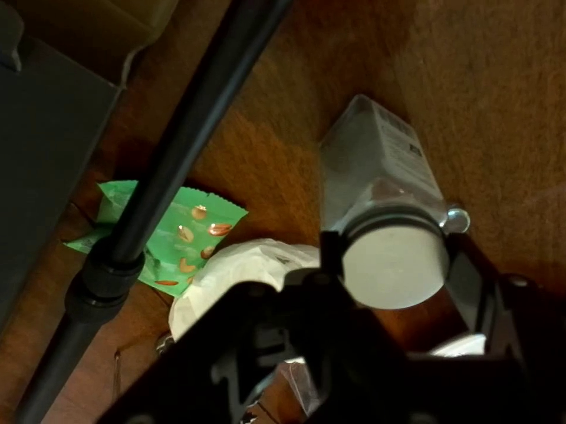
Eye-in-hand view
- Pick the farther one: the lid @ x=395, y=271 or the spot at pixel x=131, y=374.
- The spot at pixel x=131, y=374, by depth.
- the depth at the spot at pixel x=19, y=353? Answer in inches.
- Depth: 15.1 in.
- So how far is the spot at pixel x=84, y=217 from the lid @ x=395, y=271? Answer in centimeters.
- I'd say 21.3 cm.
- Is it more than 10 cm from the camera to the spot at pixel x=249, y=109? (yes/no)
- yes
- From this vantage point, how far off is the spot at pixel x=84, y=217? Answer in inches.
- Approximately 11.3 in.
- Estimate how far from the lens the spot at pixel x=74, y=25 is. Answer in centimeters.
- That's 21.1 cm.
